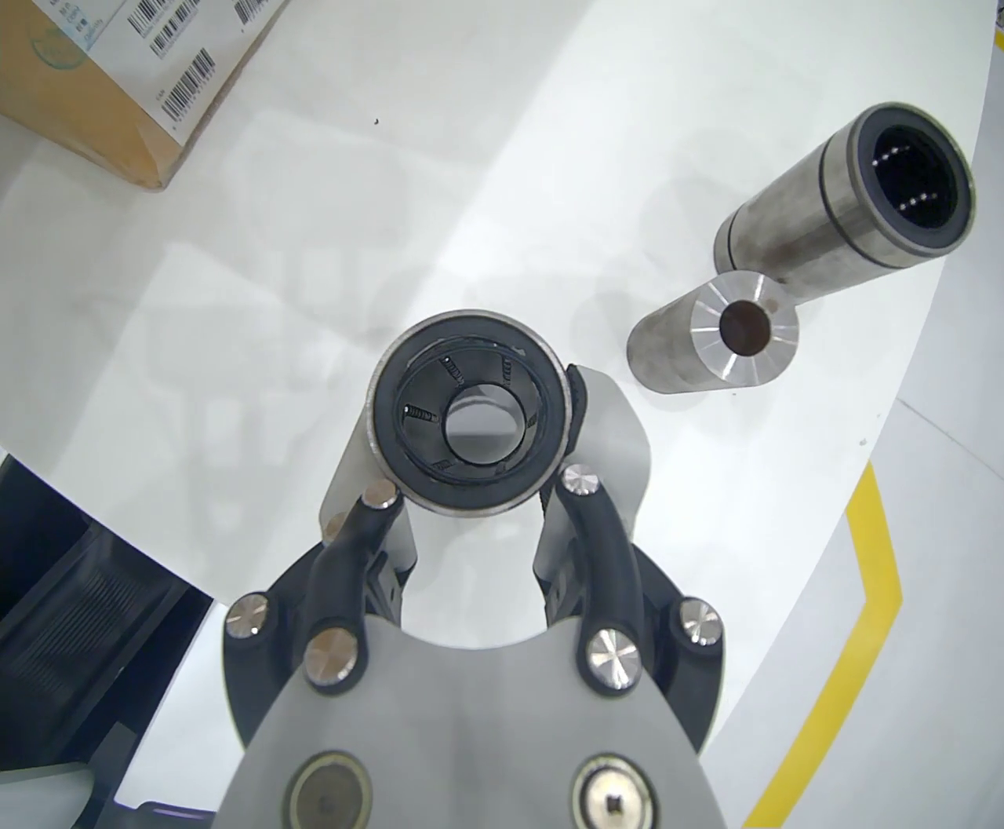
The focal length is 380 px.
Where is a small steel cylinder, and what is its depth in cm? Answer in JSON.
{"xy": [711, 337], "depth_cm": 11.4}
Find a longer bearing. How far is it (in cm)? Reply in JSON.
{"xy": [848, 196], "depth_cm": 10.1}
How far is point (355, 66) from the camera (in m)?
0.170
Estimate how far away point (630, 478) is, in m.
0.090
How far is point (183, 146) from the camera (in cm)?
16.2
